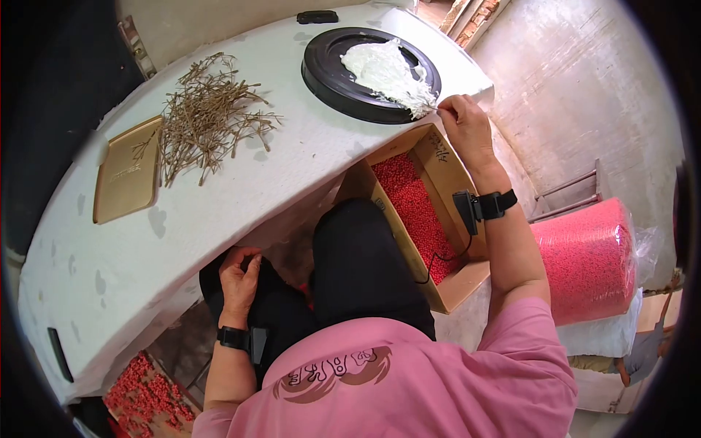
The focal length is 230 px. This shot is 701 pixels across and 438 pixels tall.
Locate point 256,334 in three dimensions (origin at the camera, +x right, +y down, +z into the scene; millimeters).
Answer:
(-151, 193, 314)

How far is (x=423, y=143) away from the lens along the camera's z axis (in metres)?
0.636

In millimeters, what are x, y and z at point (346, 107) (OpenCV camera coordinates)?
(-3, -187, 350)

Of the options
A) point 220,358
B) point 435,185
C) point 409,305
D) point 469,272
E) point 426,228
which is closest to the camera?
point 220,358

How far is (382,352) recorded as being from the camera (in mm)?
221

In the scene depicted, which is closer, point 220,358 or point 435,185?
point 220,358

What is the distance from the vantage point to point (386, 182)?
0.671m

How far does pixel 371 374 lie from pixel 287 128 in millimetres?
355

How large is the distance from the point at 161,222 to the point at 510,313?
19.47 inches

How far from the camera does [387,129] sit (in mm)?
367

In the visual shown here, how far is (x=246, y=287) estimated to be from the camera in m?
0.340

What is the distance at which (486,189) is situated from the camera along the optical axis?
10.40 inches

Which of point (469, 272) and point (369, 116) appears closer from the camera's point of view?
point (369, 116)

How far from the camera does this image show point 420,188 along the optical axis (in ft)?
2.380

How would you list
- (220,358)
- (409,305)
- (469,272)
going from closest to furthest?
(220,358) → (409,305) → (469,272)

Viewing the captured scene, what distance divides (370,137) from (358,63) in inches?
6.38

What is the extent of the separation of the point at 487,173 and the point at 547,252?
889 millimetres

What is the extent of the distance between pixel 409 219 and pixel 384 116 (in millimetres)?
430

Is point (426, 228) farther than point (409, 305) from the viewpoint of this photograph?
Yes

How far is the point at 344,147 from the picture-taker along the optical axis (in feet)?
1.103

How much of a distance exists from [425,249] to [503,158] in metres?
1.343

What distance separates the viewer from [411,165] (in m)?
0.725

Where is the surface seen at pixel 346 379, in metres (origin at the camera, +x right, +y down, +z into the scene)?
(-0.002, 0.170, 0.192)
